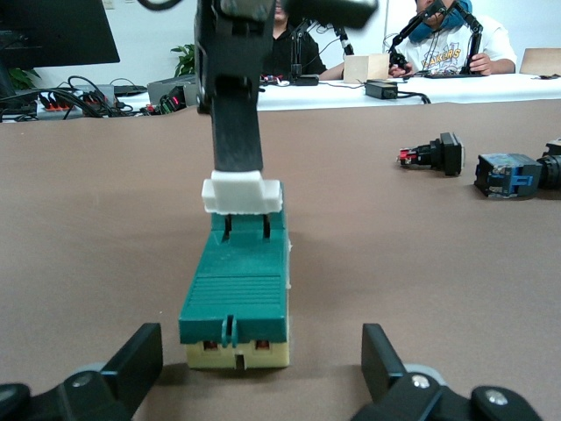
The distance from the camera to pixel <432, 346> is 154 millimeters.
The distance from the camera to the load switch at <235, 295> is 143 millimeters.
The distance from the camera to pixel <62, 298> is 193 millimeters.
